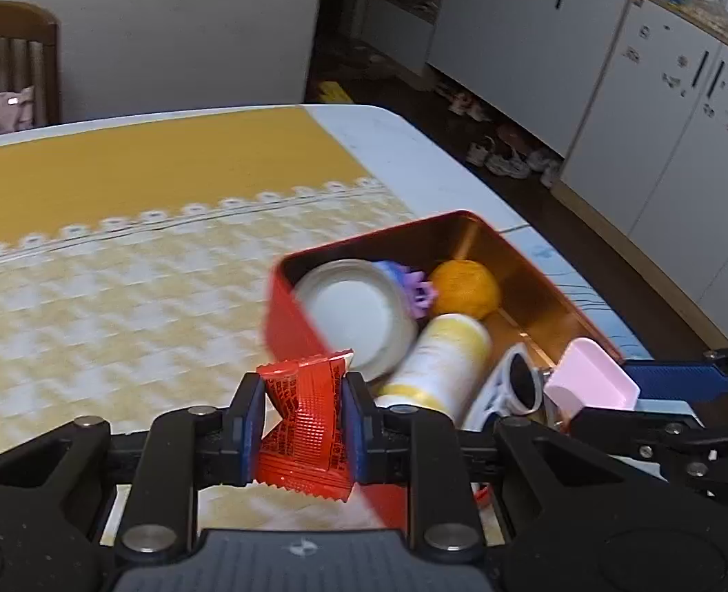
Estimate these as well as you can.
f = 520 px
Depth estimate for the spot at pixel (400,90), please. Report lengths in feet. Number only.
8.6
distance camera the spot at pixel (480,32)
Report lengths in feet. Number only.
7.2
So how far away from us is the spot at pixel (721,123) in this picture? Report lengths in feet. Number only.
4.6
